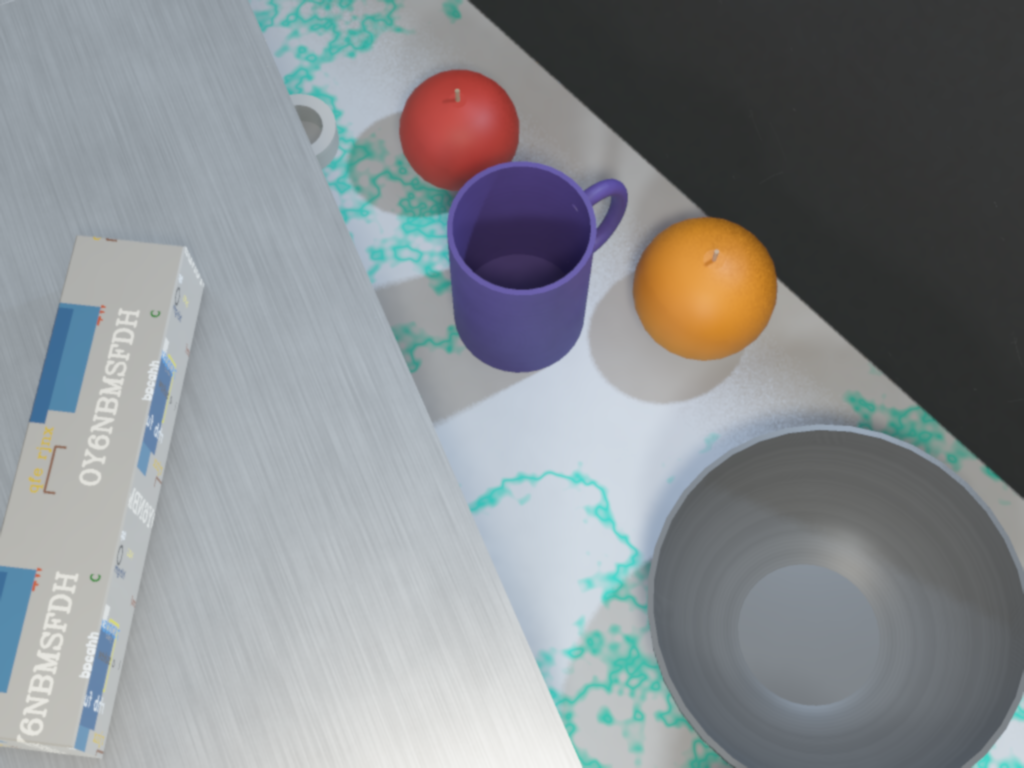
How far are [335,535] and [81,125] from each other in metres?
0.22

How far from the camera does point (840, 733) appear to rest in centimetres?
73.1

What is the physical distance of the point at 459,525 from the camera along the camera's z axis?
539 mm

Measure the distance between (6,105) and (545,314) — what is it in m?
0.29

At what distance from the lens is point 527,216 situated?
31.16 inches

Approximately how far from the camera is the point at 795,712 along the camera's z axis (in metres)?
0.74

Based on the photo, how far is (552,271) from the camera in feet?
2.74

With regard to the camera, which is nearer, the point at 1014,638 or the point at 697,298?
the point at 1014,638

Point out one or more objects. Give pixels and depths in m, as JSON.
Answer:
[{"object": "bowl", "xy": [838, 606], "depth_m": 0.761}, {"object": "mug", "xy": [525, 250], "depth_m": 0.833}]

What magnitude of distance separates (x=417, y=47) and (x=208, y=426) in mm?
424

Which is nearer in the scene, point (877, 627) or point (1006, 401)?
point (877, 627)

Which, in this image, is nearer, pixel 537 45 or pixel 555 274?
pixel 555 274

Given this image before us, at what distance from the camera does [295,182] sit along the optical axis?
594mm

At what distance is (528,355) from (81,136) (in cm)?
29.0

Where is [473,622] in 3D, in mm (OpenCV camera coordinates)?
(-15, 92, 525)

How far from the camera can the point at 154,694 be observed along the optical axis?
0.51 metres

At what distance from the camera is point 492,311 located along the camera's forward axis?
738 mm

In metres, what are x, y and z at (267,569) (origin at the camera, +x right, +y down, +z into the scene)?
(-0.096, 0.073, 0.532)
